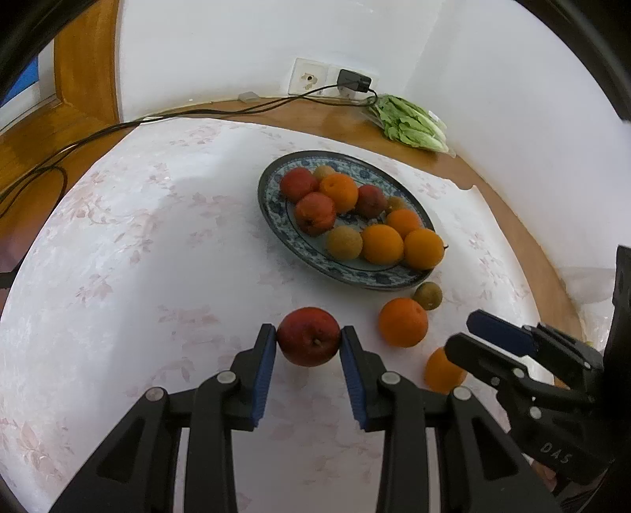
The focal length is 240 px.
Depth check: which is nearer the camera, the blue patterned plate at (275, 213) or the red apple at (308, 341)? red apple
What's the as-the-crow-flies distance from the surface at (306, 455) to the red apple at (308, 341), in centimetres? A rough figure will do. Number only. 7
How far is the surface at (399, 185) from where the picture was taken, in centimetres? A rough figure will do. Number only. 25
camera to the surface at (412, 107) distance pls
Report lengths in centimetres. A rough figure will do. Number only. 41
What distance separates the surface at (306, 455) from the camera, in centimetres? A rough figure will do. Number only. 11
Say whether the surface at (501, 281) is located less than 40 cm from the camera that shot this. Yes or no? Yes.
